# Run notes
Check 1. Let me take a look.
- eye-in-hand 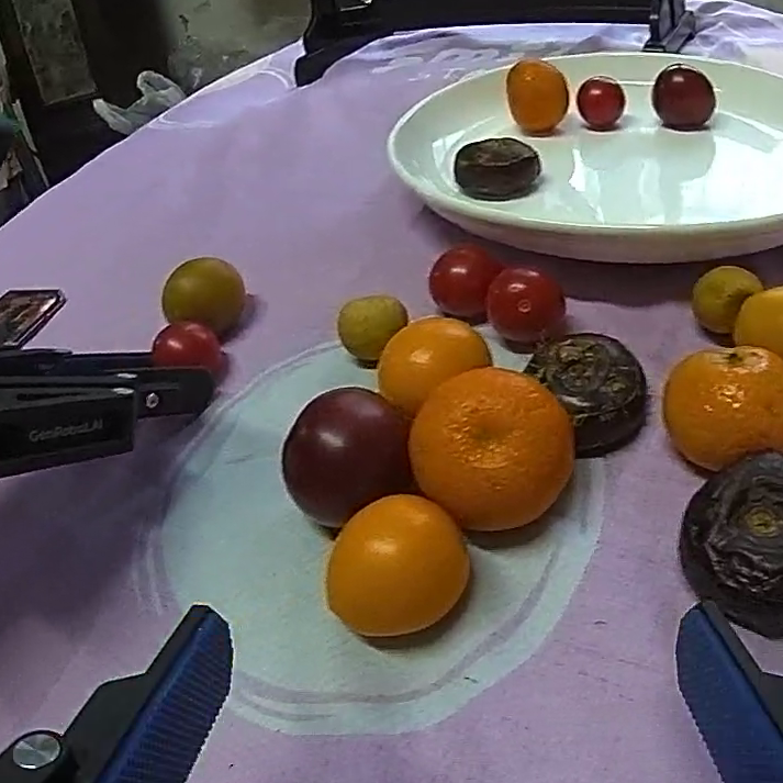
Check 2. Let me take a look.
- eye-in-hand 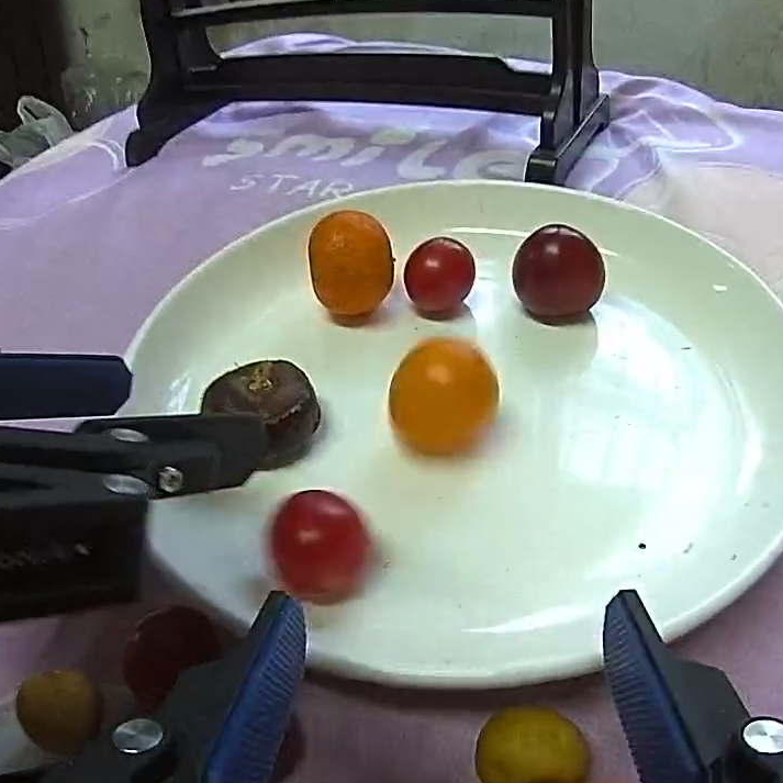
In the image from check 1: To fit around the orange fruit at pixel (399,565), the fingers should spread 1.5 inches.
